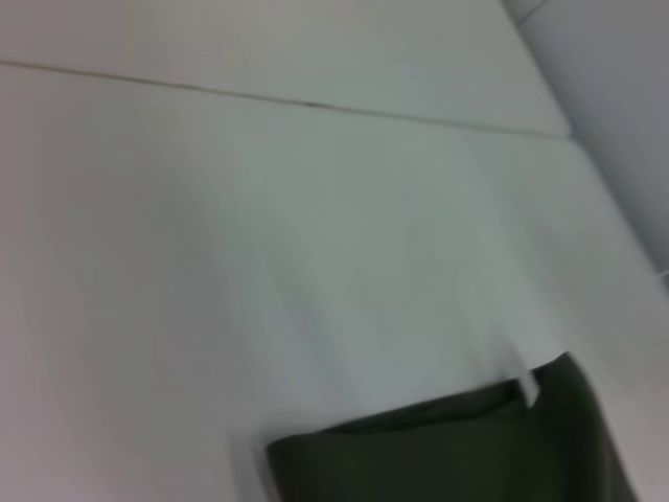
What's the 3D distance the spot at pixel (21, 186) to the spot at pixel (281, 297), in mm? A rough figure will do. Don't use digits. -> one hundred forty-five millimetres
I want to know how far the spot at pixel (268, 337) is from the camera. (Unit: mm) A rough figure will do. Don't use digits. -> three hundred forty-five millimetres
The spot at pixel (277, 273) is how far from the camera, in mm? A rough figure will do. Don't use digits. -> three hundred seventy-two millimetres
distance from the spot at pixel (268, 337) to the spot at pixel (277, 273), in mm? A rough figure will do. Don't use digits. -> forty-three millimetres
Figure out the depth difference between the spot at pixel (437, 47) and the closer spot at pixel (63, 387)
(Unit: mm) A rough figure will do. Don't use digits. -> four hundred ten millimetres
The spot at pixel (514, 96): more than 1300 millimetres from the lens or not? -> nope
